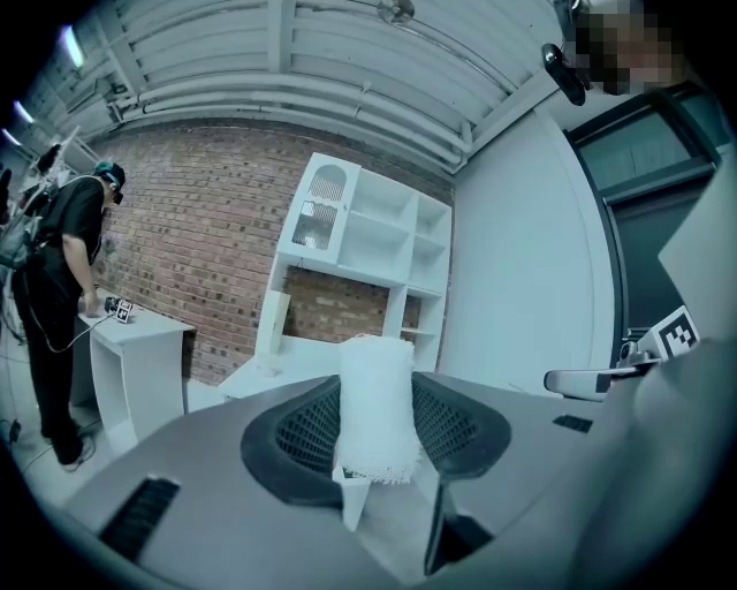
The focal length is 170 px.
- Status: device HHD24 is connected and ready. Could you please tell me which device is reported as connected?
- The connected device is HHD24.
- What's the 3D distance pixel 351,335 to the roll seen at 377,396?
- 42.7 inches
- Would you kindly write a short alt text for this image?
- A gripper holds a fluffy white item in a room with a brick wall and white shelving.
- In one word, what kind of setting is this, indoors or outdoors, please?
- Indoors
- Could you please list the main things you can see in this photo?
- White towel-like item, gripper, shelves, desk, people
